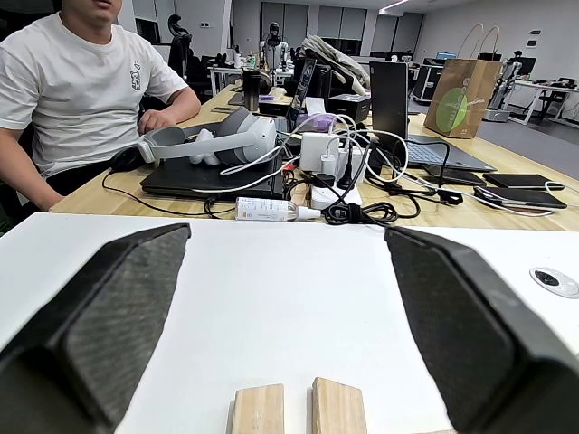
Give the 3D distance separating pixel (235, 279) and pixel (157, 320). Give it in m.
=> ~0.264 m.
Could you estimate how much farther pixel (456, 80) is from the camera than pixel (157, 320) in m?
=> ~0.990 m.
I'd like to know how much farther pixel (43, 197) is than pixel (142, 365) from where the camera is. Give it in m.
=> ~0.700 m.
Compute the depth of pixel (235, 279) in camera coordinates. Give it in m.
=> ~0.334 m.
